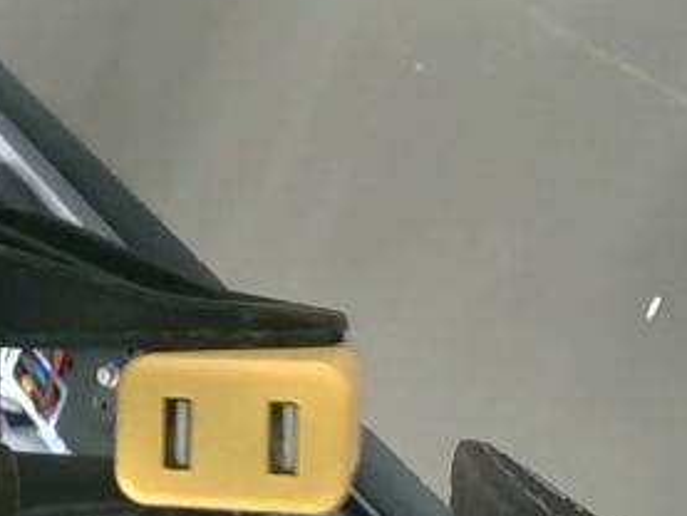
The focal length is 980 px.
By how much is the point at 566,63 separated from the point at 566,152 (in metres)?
0.034

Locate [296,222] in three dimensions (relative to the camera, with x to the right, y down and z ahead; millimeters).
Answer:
(-23, -17, 464)

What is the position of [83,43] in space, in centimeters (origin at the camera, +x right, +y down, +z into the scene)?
(-15.5, -12.7, 57.4)

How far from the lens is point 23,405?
0.597 meters

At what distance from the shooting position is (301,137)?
463mm

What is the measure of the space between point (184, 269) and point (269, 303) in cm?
34.7

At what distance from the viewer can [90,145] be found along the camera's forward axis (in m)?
0.568

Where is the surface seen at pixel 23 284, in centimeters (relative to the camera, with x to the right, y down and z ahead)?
(-5.3, 0.4, 15.6)

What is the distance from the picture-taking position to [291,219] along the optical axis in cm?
46.7

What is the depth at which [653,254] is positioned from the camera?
357mm

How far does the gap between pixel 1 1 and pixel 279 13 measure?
0.254 metres

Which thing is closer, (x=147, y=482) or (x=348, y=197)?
(x=147, y=482)

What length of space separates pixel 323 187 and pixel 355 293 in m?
0.053

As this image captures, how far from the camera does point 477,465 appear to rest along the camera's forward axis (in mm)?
135

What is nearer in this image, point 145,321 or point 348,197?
point 145,321

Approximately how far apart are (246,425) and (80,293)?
0.036 m

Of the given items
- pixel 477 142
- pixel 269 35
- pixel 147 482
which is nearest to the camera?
pixel 147 482

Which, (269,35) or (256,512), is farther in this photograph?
(269,35)

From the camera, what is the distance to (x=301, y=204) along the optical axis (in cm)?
46.2

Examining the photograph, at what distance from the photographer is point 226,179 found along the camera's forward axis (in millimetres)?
494

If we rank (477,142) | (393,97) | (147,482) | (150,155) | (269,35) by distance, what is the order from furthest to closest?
(150,155) → (269,35) → (393,97) → (477,142) → (147,482)

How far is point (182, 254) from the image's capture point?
0.521 metres

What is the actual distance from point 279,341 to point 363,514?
28.2 centimetres
